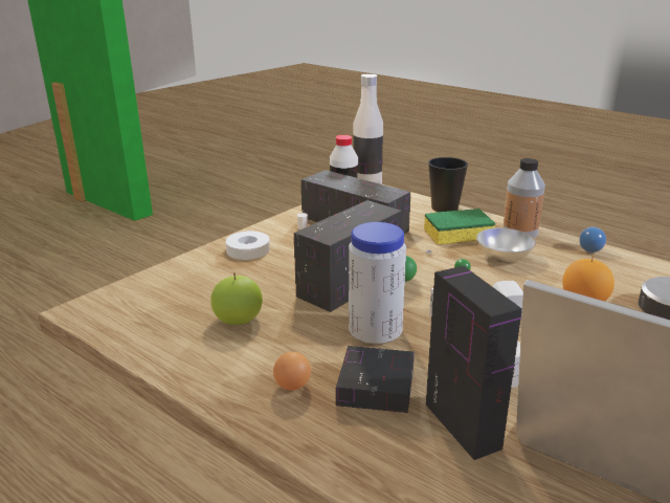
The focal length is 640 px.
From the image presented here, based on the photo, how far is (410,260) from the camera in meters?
0.943

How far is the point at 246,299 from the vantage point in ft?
2.706

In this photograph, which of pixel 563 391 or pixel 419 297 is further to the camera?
pixel 419 297

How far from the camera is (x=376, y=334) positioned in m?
0.796

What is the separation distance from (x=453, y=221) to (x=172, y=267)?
47.2 centimetres

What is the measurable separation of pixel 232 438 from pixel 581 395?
34.8 centimetres

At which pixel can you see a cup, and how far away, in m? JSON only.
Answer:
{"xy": [446, 182], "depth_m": 1.170}

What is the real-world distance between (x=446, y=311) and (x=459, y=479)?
160mm

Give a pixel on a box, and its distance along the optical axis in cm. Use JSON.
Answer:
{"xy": [376, 379], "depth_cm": 70.2}

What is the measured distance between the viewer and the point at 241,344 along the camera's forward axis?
32.09 inches

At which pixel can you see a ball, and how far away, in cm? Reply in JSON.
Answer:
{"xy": [292, 371], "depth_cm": 70.6}

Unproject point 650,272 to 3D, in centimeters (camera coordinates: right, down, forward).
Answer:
(49.9, 3.4, 97.7)

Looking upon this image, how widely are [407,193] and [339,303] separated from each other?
0.289 m

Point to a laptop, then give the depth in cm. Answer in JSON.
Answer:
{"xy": [664, 403], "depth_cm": 50.4}

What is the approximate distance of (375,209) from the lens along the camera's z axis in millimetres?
952

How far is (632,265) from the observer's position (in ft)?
3.282

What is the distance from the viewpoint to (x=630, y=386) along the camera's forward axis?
515mm

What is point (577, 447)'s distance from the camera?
1.951 feet

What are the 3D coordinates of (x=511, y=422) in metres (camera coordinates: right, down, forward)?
(0.189, 0.184, 0.672)
